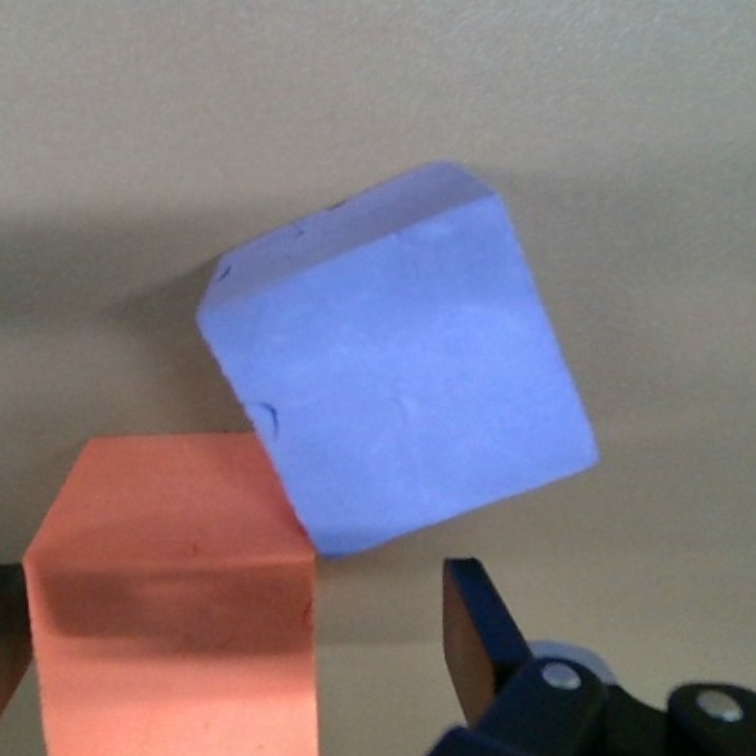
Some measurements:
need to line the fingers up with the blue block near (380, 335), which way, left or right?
right
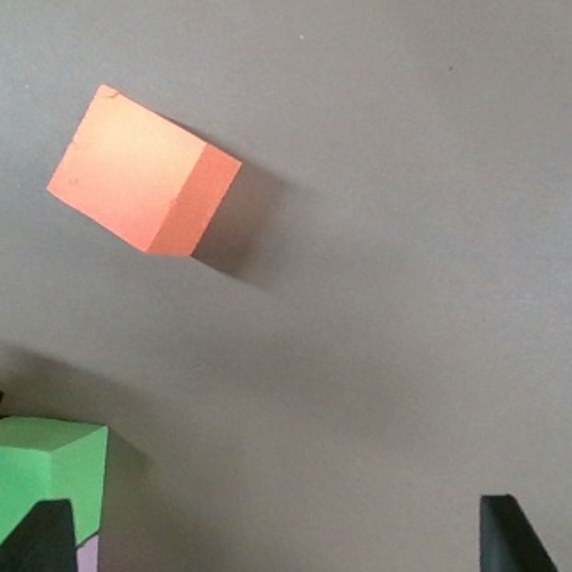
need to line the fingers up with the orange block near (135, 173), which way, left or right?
left
